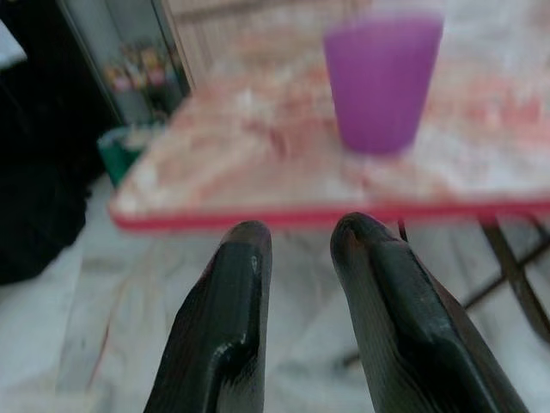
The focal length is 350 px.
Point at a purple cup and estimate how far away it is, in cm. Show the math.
Position in the image: (384, 81)
Edge pixels: (332, 90), (429, 80)
Size in the image = sqrt((429 - 332)**2 + (90 - 80)**2) = 98 px
Real size ~ 6.4 cm
Distance from the camera = focal length * real size / size in the image = 350 * 6.4 / 98 = 22.9 cm
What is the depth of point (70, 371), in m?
0.966
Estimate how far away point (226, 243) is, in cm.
7.8
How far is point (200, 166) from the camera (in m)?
0.307
